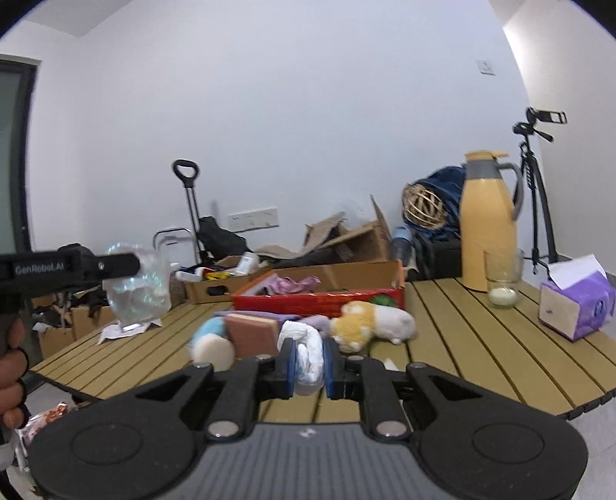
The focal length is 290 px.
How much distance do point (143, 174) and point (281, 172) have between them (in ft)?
2.704

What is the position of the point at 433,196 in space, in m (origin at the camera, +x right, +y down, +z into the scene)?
(0.476, -0.313, 0.997)

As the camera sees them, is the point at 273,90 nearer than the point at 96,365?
No

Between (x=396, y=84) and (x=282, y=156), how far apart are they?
0.641 metres

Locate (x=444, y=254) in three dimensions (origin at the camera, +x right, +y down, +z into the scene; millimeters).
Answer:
(438, -77, 858)

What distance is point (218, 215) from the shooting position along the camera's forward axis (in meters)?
1.348

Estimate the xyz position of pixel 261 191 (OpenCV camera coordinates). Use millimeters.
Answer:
(-225, -404, 1285)

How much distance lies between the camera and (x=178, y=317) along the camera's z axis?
0.685 m

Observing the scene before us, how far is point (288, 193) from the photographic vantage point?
4.148 ft

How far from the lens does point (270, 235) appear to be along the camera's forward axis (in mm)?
1329

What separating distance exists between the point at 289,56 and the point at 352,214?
86.1 centimetres

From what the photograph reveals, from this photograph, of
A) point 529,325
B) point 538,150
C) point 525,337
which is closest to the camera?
point 525,337

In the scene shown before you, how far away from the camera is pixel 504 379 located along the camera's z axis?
269 millimetres

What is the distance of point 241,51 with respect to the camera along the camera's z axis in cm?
109.7

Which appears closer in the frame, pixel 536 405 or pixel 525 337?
pixel 536 405

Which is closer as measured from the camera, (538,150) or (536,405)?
(536,405)

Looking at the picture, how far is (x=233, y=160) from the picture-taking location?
4.152ft

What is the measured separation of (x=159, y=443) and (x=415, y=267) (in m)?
0.787

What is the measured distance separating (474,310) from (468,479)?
20.11 inches

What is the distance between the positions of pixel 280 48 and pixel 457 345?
1457mm

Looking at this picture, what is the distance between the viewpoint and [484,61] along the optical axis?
2.976ft

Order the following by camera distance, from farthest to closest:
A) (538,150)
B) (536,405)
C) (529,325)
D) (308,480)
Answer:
(538,150)
(529,325)
(536,405)
(308,480)

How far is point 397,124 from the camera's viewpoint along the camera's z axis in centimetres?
109.6
